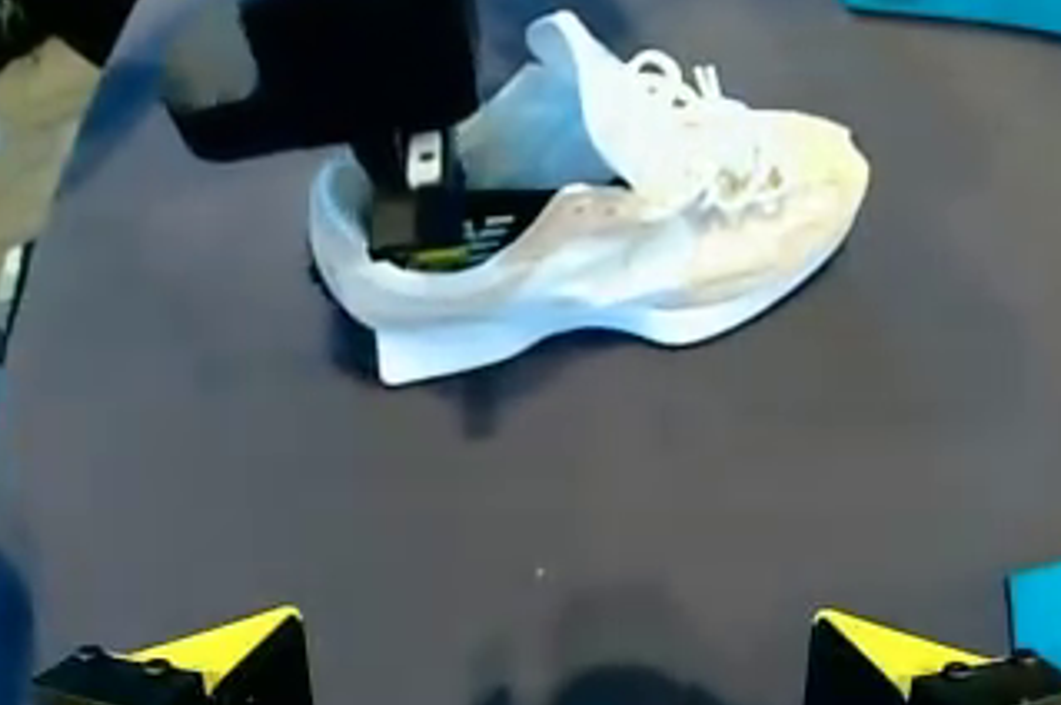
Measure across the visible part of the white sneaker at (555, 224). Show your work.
Actual span ~ 21.5 cm
Endpoints: (373, 337), (747, 107)
Apparent span = sqrt((747 - 373)**2 + (337 - 107)**2) = 439 px
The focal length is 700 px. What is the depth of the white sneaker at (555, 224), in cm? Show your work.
Distance from the camera = focal length * actual span / apparent span = 700 * 21.5 / 439 = 34.3 cm
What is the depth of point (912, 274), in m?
0.368
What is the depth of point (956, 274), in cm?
36.6
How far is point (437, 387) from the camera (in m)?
0.368
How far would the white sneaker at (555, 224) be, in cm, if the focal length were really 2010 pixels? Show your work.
Distance from the camera = focal length * actual span / apparent span = 2010 * 21.5 / 439 = 98.4 cm
